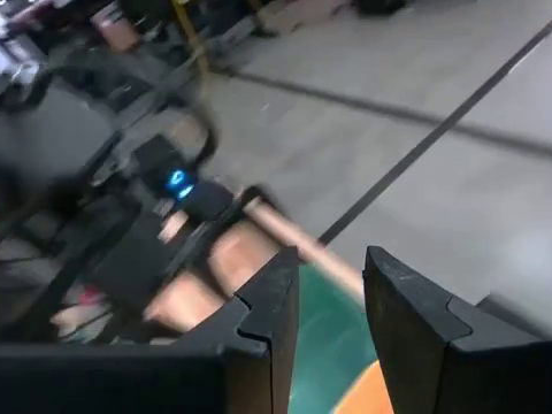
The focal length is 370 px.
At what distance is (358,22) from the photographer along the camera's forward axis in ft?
11.059

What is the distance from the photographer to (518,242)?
1270mm

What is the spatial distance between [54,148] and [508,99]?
2.074 meters

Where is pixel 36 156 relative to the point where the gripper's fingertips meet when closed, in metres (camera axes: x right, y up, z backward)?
(-0.150, 0.045, -0.106)

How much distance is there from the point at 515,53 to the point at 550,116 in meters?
0.601

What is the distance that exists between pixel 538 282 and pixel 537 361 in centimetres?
140.1

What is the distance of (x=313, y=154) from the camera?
7.415ft

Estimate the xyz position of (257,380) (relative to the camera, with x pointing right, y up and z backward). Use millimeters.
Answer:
(-2, -21, -46)

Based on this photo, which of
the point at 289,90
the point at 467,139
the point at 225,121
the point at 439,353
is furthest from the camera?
the point at 225,121

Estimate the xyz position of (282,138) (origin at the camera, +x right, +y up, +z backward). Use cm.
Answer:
(4.9, 47.7, -259.7)

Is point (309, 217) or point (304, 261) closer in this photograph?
point (304, 261)

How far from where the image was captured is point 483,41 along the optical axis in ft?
7.117

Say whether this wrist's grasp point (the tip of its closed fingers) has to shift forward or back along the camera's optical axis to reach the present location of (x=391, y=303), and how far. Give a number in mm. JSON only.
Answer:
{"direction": "back", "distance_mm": 28}

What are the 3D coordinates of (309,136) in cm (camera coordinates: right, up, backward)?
(22.6, 46.4, -243.3)

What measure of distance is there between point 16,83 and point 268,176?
6.978 ft

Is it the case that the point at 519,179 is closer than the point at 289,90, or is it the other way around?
the point at 519,179

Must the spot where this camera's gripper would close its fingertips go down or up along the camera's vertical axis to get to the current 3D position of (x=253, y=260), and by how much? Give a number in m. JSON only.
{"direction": "down", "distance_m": 0.068}

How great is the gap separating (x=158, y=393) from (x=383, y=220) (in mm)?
1699

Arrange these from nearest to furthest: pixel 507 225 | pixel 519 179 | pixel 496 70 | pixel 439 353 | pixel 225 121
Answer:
pixel 439 353, pixel 507 225, pixel 519 179, pixel 496 70, pixel 225 121

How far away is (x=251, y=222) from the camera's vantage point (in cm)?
67.9

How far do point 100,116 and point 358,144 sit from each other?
78.00 inches

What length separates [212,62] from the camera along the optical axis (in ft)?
13.837

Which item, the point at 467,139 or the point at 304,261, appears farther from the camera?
the point at 467,139

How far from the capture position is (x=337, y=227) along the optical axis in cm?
176.4

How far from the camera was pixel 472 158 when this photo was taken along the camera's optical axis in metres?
1.630

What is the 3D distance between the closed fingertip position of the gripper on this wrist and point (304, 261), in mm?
430

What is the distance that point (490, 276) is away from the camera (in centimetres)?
124.1
